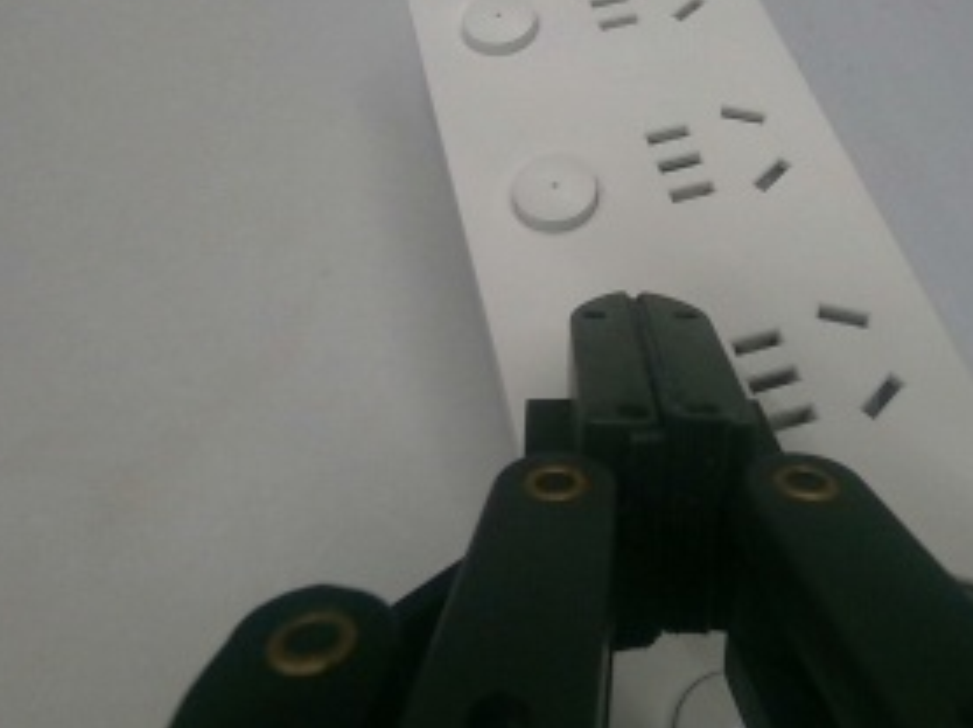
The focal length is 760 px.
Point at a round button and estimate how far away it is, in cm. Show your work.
Pixel: (502, 22)
Edges: (463, 24), (537, 24)
Apparent size = 537 - 463 = 74 px
Physical size: about 1.4 cm
Distance from the camera = focal length * physical size / apparent size = 760 * 1.4 / 74 = 14.4 cm
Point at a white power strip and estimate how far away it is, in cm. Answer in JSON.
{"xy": [656, 176], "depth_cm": 12.9}
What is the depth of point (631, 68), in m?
0.141
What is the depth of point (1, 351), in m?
0.153
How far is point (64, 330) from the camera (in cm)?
15.5
